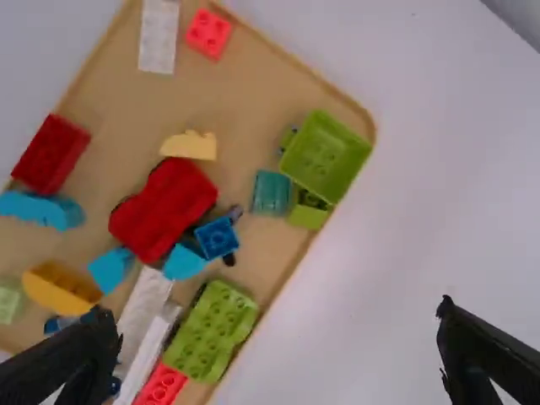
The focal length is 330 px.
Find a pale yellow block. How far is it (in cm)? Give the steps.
Pixel: (190, 145)
Edges: (164, 142), (216, 146)
Size in the image = √((216 - 164)² + (146 - 142)²) = 52 px
Actual size ≈ 4.6 cm
Distance = focal length × actual size / size in the image = 330 × 4.6 / 52 = 29.2 cm
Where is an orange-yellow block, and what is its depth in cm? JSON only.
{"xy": [61, 288], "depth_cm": 28.3}
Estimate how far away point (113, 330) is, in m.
0.09
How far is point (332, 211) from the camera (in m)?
0.34
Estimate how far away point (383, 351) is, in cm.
35.6
